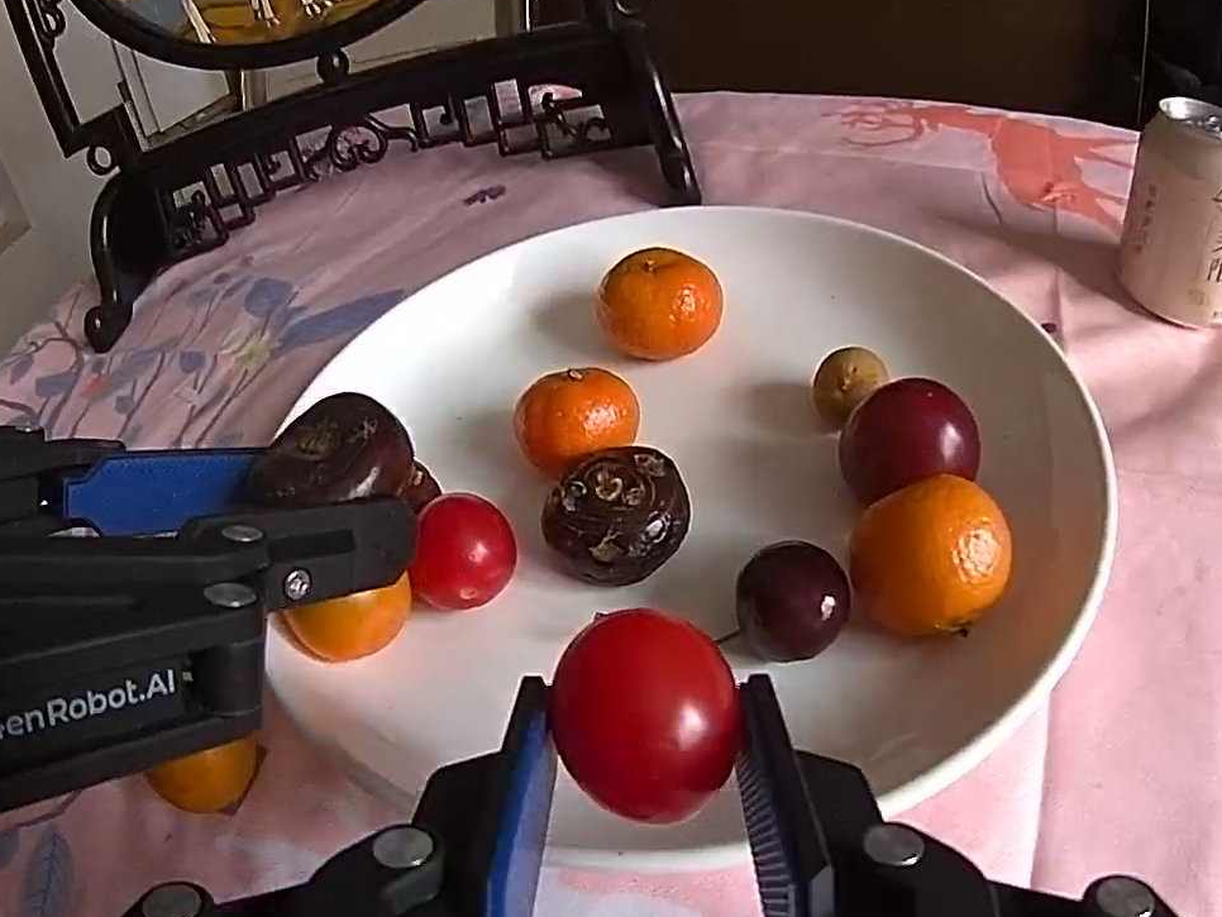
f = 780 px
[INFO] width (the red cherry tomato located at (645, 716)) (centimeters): 2.7
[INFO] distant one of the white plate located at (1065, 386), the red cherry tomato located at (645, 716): white plate
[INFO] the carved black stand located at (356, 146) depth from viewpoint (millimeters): 415
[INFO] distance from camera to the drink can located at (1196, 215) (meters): 0.237
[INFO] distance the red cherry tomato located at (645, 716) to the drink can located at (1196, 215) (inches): 11.5
